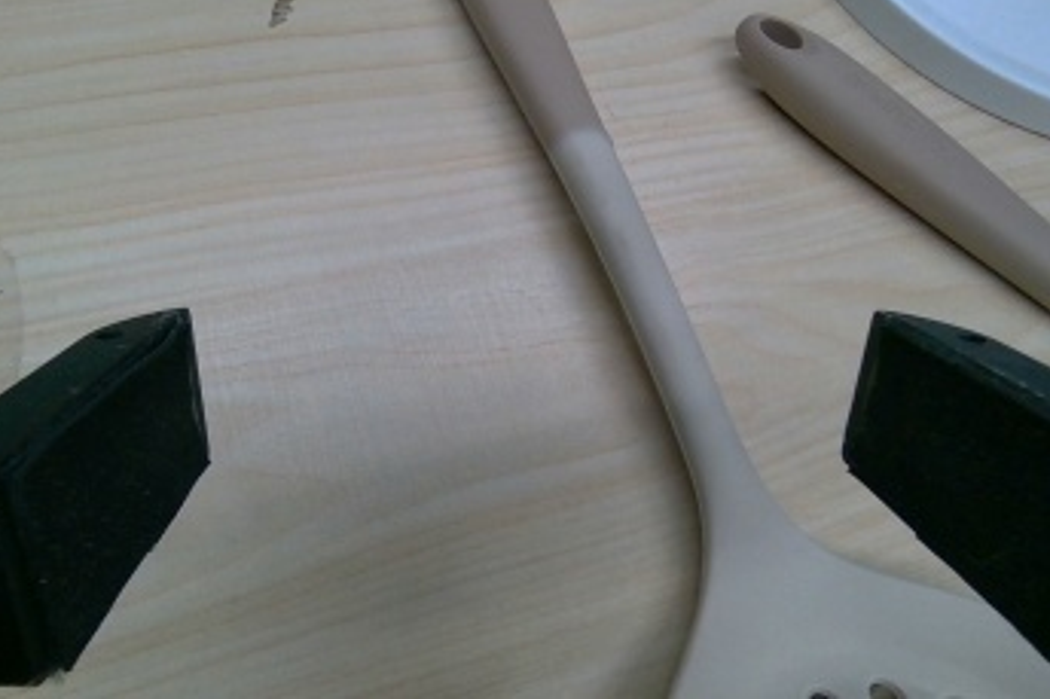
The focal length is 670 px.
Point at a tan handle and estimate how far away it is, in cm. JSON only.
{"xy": [828, 93], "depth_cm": 18.6}
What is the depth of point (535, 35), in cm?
18.3
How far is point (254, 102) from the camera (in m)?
0.186
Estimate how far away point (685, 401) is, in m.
0.151
